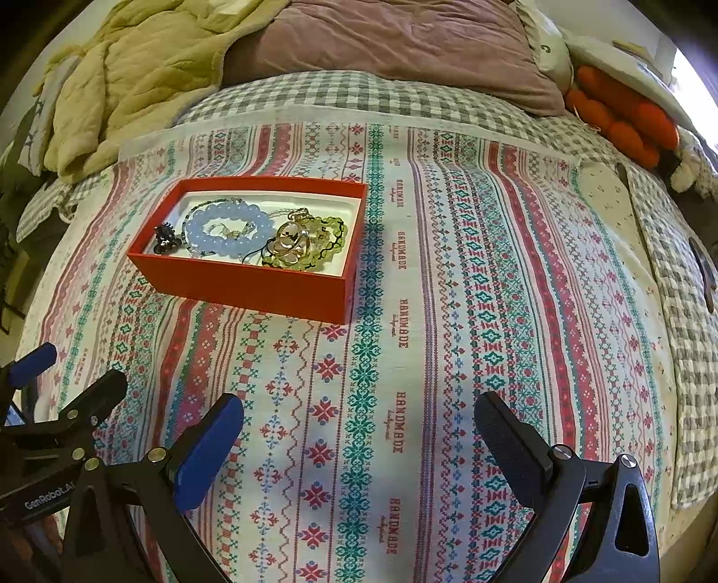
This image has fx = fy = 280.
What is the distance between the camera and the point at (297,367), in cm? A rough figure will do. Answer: 19 cm
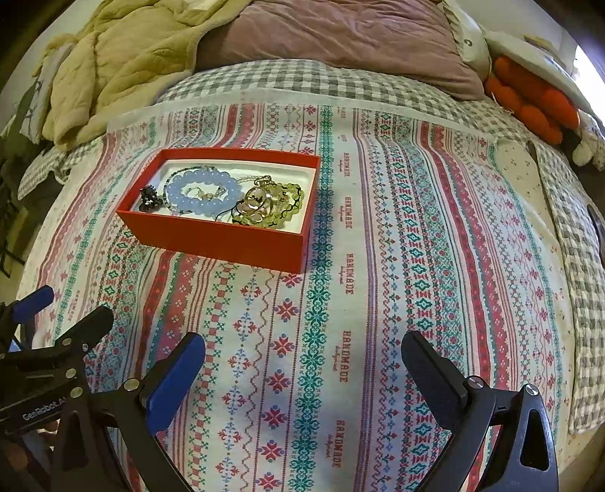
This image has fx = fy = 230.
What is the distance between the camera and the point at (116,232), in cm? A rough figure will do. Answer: 22 cm
